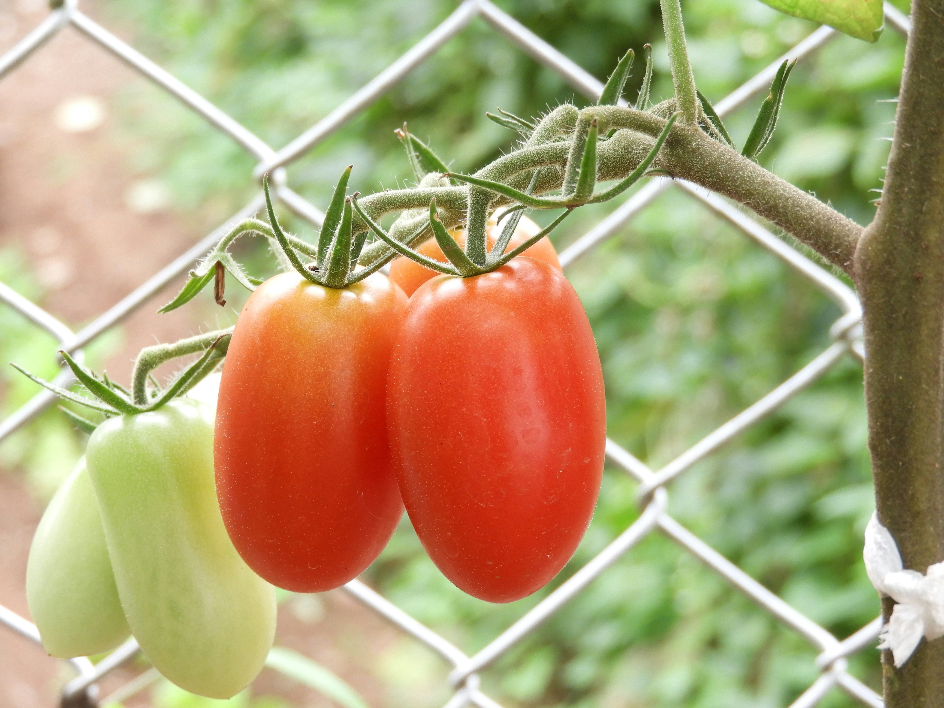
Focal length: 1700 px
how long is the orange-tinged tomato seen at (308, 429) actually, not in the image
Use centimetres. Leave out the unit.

5

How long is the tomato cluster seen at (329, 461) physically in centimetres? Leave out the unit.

10

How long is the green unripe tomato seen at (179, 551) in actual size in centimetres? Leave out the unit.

5

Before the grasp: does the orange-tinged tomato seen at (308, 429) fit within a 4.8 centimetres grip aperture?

Yep.

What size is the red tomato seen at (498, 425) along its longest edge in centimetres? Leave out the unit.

5

